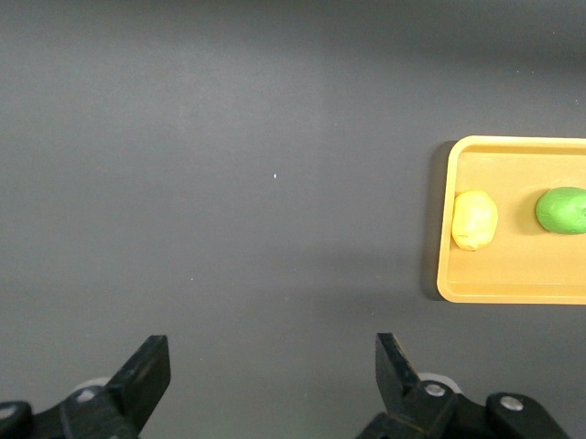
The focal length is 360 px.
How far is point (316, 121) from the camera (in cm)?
54.7
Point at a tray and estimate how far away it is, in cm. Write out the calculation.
Location: (529, 264)
Opposite edges: (511, 303), (514, 137)
Size in the image = sqrt((514 - 511)^2 + (303 - 137)^2) = 166 px
Actual size ≈ 26.0 cm
Distance = focal length * actual size / size in the image = 360 * 26.0 / 166 = 56.4 cm
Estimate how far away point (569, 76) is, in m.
0.539
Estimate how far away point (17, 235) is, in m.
0.570
